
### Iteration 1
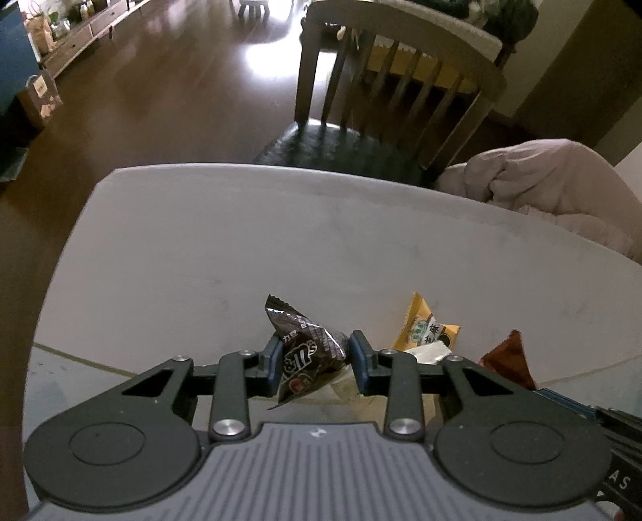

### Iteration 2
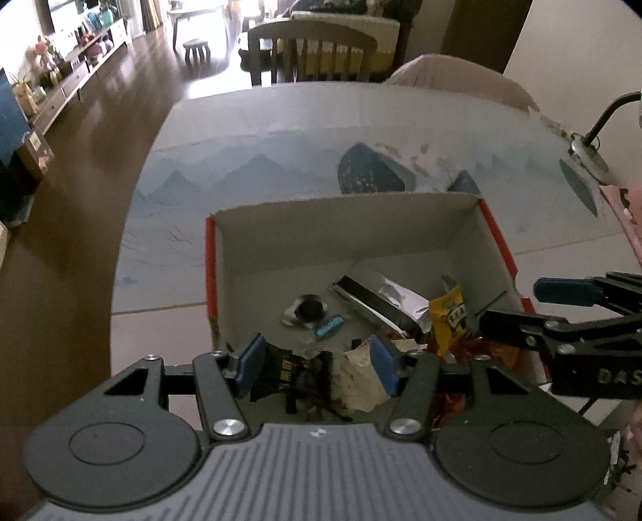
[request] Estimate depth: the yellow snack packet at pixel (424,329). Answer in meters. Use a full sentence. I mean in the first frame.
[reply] The yellow snack packet at pixel (424,329) lies at roughly 0.195 metres from the camera.
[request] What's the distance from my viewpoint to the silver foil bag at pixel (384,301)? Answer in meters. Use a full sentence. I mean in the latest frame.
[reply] Measured from the camera, the silver foil bag at pixel (384,301) is 0.290 metres away.
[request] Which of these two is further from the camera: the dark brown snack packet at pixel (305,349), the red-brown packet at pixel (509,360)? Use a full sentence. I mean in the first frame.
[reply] When the dark brown snack packet at pixel (305,349) and the red-brown packet at pixel (509,360) are compared by camera distance, the farther is the red-brown packet.
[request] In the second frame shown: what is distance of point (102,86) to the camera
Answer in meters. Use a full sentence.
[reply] The distance from the camera to point (102,86) is 1.883 metres.
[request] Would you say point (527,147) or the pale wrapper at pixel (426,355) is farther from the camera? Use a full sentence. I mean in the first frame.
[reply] From the camera's viewpoint, the farther of point (527,147) and the pale wrapper at pixel (426,355) is point (527,147).
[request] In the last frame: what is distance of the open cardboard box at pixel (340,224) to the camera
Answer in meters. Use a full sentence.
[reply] The photo places the open cardboard box at pixel (340,224) at a depth of 0.290 metres.
